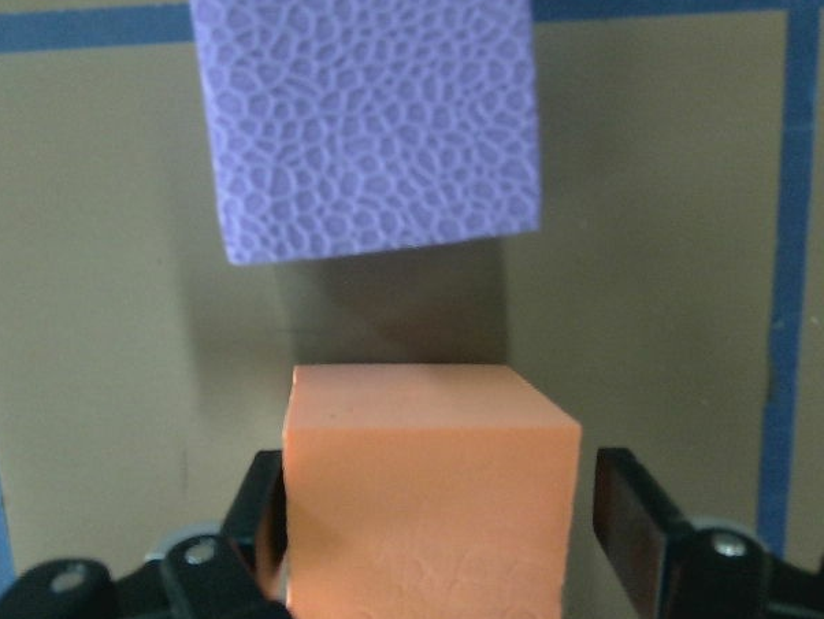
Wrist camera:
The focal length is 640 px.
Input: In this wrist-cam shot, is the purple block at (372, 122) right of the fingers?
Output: no
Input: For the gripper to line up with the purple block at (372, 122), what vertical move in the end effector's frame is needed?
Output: up 82 mm
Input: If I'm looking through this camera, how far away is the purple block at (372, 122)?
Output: approx. 114 mm
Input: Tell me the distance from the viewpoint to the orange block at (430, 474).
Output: approx. 131 mm
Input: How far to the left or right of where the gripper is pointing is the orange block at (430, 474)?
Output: left 4 mm
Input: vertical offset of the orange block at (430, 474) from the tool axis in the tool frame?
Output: up 14 mm
